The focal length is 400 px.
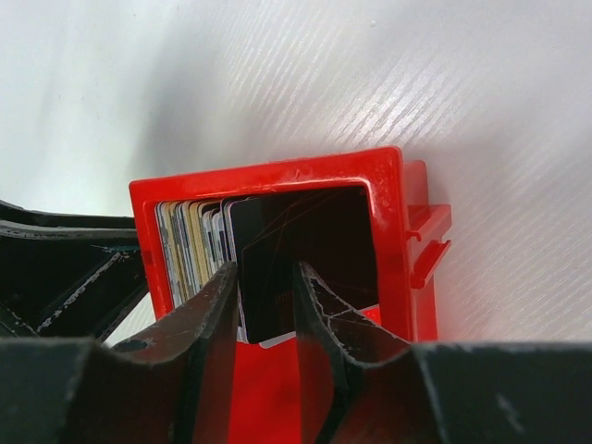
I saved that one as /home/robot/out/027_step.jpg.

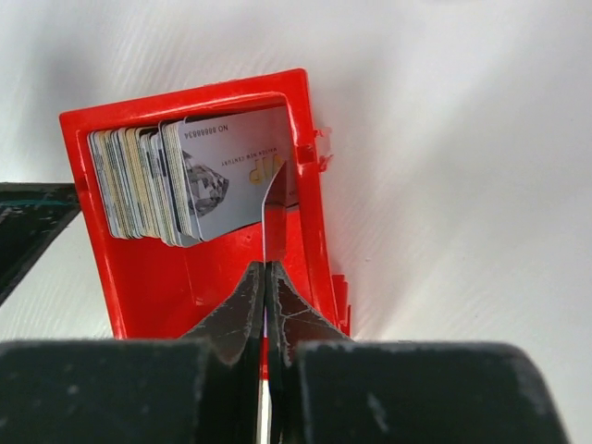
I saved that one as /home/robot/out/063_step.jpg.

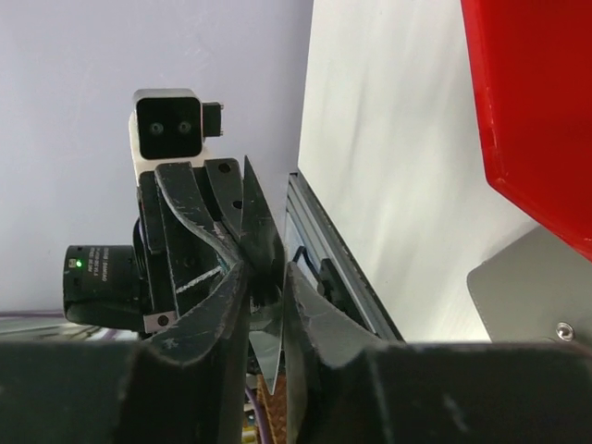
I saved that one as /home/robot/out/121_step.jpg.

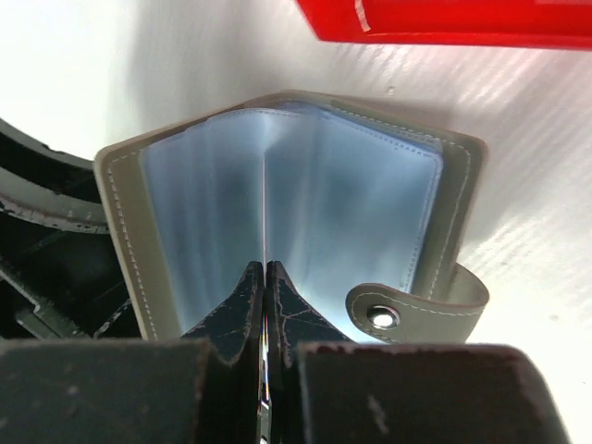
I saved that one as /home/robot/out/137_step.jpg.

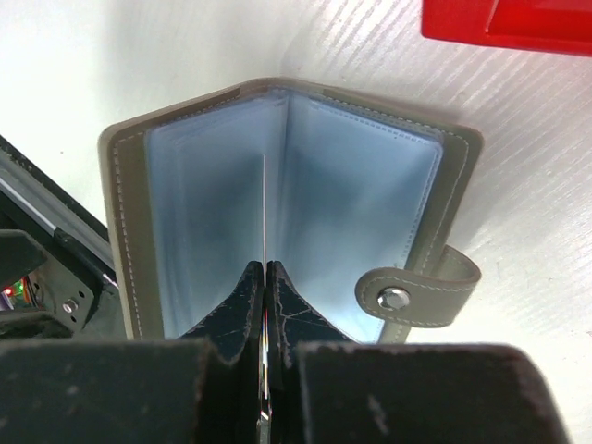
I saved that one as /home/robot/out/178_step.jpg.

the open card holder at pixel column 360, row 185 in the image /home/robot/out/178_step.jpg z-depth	6.2in
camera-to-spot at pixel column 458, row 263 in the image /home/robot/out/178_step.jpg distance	6.2in
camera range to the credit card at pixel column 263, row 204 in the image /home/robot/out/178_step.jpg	6.7in
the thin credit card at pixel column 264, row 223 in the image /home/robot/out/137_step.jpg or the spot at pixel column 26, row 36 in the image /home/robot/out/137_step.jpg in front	the thin credit card at pixel column 264, row 223 in the image /home/robot/out/137_step.jpg
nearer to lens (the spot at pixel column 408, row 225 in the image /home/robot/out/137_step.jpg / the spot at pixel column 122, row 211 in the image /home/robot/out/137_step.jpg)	the spot at pixel column 122, row 211 in the image /home/robot/out/137_step.jpg
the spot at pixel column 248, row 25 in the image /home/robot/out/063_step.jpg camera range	9.1in
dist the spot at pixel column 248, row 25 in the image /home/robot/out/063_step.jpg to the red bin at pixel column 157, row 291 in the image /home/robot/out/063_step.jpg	6.5in
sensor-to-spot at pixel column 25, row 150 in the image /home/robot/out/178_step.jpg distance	9.6in
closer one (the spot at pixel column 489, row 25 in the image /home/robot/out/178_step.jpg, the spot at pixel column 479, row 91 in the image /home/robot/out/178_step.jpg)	the spot at pixel column 489, row 25 in the image /home/robot/out/178_step.jpg
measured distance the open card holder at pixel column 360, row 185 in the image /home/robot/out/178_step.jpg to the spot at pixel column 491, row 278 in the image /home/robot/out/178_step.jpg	2.4in
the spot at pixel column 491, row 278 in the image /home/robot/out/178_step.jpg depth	6.3in
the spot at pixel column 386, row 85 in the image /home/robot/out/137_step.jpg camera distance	5.5in
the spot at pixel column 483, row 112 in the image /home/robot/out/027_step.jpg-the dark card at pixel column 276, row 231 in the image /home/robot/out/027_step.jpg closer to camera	the dark card at pixel column 276, row 231 in the image /home/robot/out/027_step.jpg
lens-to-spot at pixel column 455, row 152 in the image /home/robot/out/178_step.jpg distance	5.5in
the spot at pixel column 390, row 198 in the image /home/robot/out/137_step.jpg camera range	5.7in
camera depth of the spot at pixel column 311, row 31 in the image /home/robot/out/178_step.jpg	5.6in
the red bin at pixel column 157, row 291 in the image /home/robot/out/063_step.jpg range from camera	8.9in
